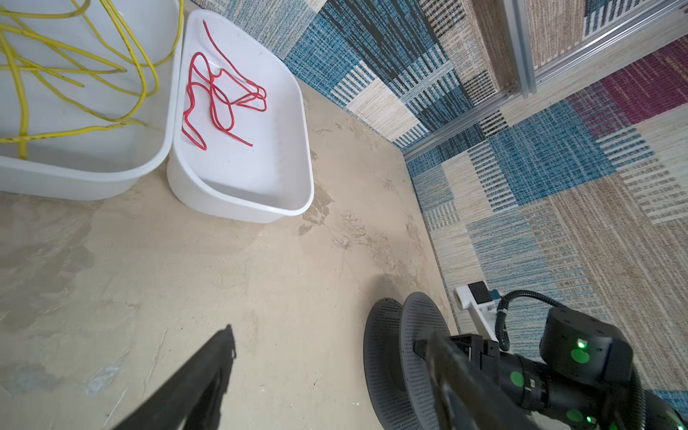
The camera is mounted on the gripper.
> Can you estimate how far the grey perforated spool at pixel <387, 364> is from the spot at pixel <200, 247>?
My estimate is 33.5 centimeters.
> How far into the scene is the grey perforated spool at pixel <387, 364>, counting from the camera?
Roughly 39.2 centimeters.
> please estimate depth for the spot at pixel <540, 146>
65.5 centimeters.
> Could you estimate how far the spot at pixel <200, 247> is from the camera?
About 25.3 centimeters.
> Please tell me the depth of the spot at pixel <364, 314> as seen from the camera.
Approximately 40.5 centimeters.
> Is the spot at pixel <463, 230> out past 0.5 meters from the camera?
Yes.
